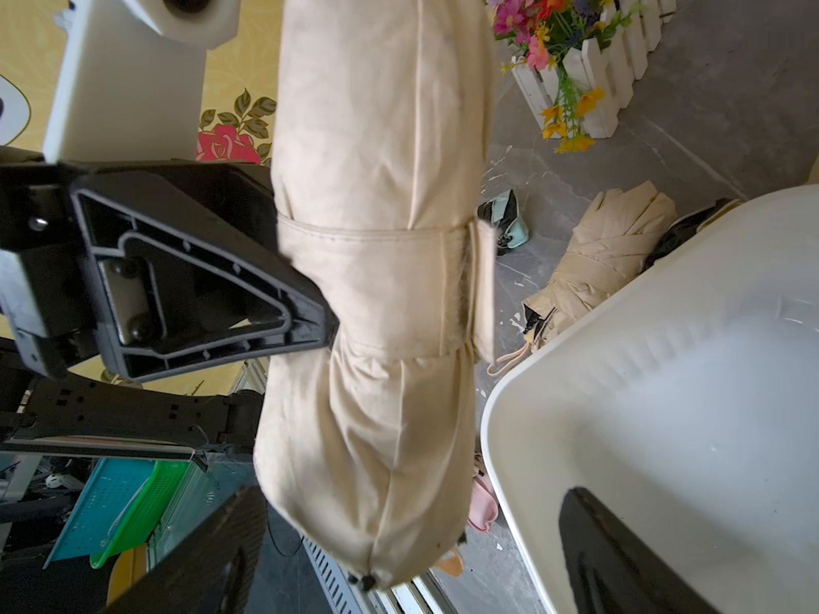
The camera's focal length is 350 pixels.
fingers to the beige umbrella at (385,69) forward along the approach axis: 3.1 cm
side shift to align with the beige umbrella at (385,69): left by 0.5 cm
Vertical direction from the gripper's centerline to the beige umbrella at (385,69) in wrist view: up
